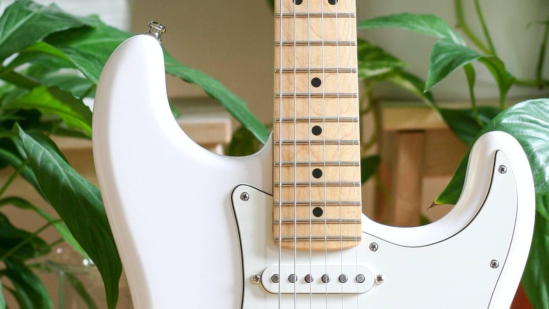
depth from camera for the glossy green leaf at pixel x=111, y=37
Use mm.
586

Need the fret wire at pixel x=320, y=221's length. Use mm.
56

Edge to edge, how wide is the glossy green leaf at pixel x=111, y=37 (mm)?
59

